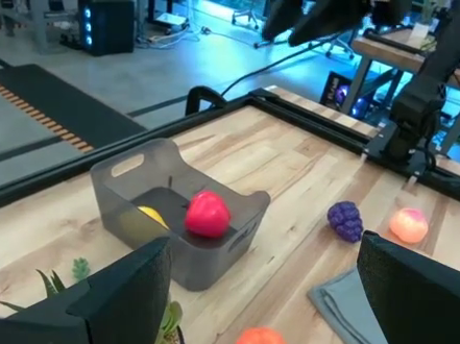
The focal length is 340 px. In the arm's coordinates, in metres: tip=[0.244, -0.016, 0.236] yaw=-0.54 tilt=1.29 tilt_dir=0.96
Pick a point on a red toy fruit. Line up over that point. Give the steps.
Red toy fruit: pixel (209, 214)
Spot straight below the gripper: below the image
Offset right in the image ≈ 0.009 m
Offset up in the image ≈ 0.250 m
Image right, in the arm's axes = (cos(yaw), sin(yaw)) = (cos(-0.54), sin(-0.54)) = (0.858, -0.514)
Image up, in the arm's axes = (-sin(yaw), cos(yaw)) = (0.514, 0.858)
Move = offset right × image right + offset up × image up = 0.009 × (0.858, -0.514) + 0.250 × (0.514, 0.858) = (0.136, 0.210) m
Goal = tip + move = (0.244, -0.016) + (0.136, 0.210) = (0.380, 0.194) m
Distance to move = √(0.136² + 0.210²) = 0.250 m
Lined up already (within 0.02 m)? 0.250 ≥ 0.02, so no
